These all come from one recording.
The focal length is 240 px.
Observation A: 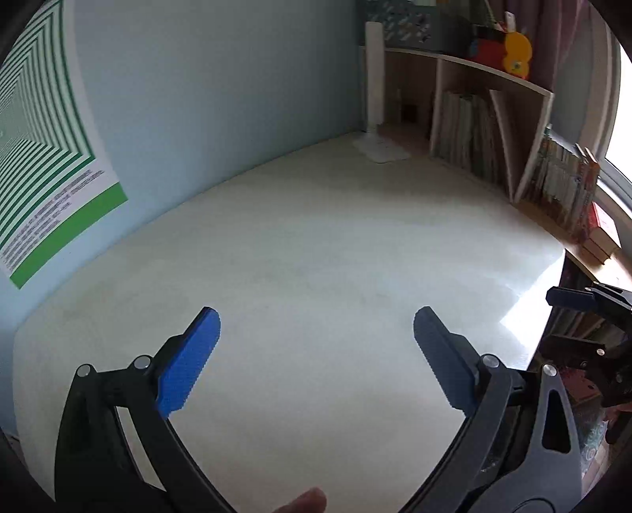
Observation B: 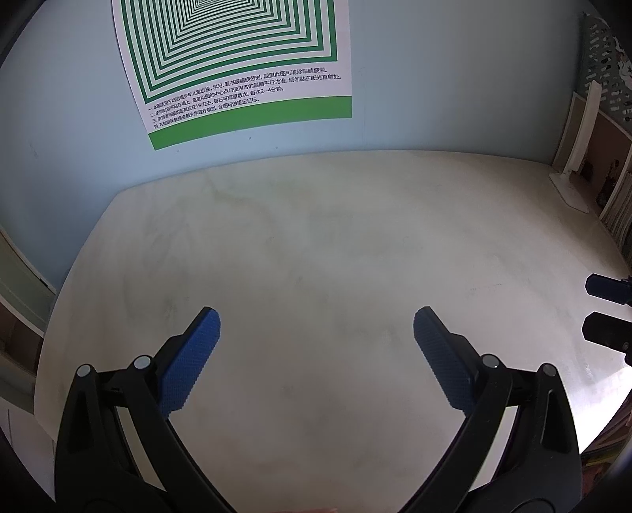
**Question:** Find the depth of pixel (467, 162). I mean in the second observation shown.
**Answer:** Around 46.4 centimetres.

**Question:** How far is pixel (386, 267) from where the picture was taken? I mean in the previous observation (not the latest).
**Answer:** Around 34.1 centimetres.

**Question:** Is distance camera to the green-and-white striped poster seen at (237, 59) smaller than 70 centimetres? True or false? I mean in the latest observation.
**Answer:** True.

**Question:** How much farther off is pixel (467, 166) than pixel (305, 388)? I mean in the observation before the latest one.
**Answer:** The gap is 26.9 centimetres.

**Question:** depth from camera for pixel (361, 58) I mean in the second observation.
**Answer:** Depth: 36.2 centimetres.

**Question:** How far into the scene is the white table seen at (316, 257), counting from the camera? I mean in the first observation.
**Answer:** Roughly 36.6 centimetres.

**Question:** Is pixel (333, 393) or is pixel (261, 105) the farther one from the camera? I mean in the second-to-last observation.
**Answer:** Pixel (261, 105) is further away.

